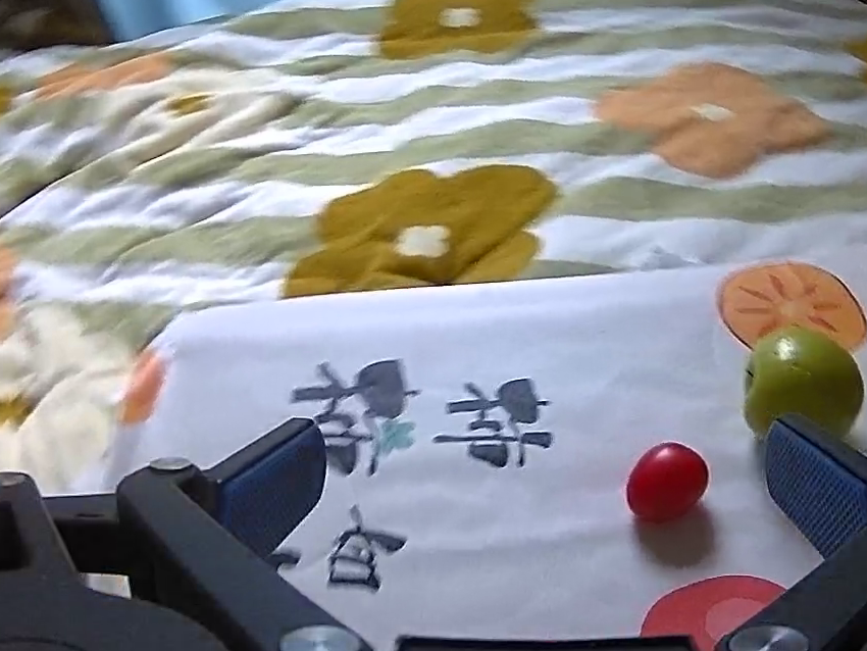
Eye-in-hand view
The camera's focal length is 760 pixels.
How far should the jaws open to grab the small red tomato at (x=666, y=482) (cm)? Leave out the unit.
4

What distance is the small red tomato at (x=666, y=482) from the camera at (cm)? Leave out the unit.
29

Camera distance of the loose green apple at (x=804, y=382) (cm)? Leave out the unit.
30

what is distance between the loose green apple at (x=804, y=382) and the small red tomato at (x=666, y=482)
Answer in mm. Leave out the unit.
72

